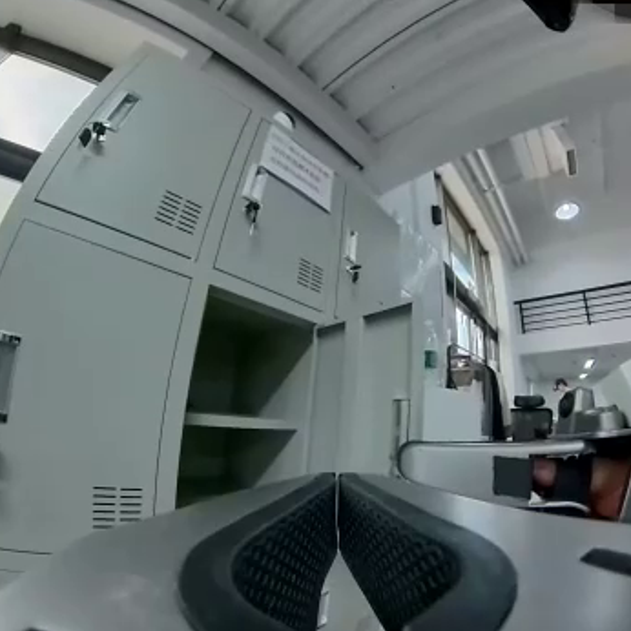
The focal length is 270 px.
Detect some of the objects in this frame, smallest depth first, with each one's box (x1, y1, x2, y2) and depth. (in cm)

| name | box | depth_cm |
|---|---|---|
| gray metal locker | [38, 58, 250, 259] | 36.1 |
| gray metal locker | [215, 124, 345, 312] | 56.2 |
| white paper sign | [261, 128, 336, 212] | 56.5 |
| gray metal locker | [336, 184, 401, 319] | 74.5 |
| small bottle | [423, 319, 443, 388] | 87.6 |
| black office chair | [511, 396, 554, 441] | 249.7 |

